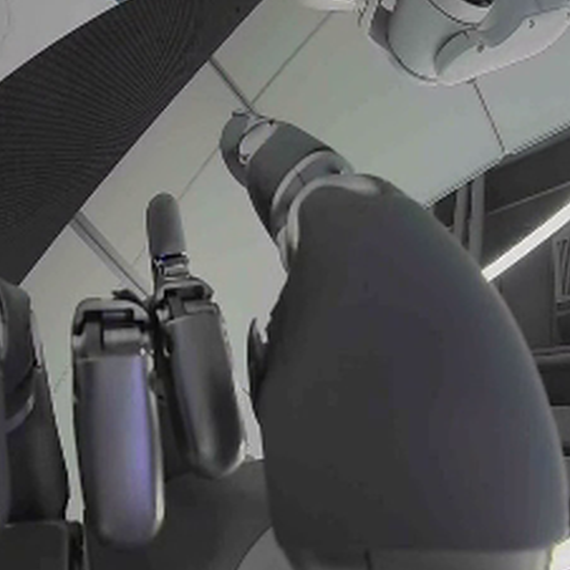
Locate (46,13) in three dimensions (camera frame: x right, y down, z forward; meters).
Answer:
(-0.187, -0.173, 0.194)

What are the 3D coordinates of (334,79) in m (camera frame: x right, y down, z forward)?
(0.230, -0.736, 1.413)

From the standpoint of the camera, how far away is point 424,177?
1526mm

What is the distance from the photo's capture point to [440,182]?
1523 mm

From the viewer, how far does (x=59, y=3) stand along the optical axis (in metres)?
0.199

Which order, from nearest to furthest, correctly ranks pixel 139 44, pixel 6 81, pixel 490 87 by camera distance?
pixel 6 81 → pixel 139 44 → pixel 490 87

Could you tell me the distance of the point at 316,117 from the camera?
1494mm

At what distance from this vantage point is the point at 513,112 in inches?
50.57

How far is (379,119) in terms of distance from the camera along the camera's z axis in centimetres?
144.8

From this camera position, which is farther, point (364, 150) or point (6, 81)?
point (364, 150)

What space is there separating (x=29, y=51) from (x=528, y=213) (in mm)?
3271

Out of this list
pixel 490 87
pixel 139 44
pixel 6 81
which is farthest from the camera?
pixel 490 87

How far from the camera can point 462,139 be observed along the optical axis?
1.404 m

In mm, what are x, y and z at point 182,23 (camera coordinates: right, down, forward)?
(-191, -402, 558)

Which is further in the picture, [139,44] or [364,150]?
[364,150]

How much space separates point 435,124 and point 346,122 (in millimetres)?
408

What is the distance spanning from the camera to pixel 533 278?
7.378ft

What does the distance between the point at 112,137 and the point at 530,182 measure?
3.086 meters

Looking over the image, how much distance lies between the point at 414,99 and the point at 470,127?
282mm

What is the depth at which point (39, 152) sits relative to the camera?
0.369m

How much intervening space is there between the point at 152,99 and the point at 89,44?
21.23 inches

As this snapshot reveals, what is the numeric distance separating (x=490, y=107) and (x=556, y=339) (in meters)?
1.763
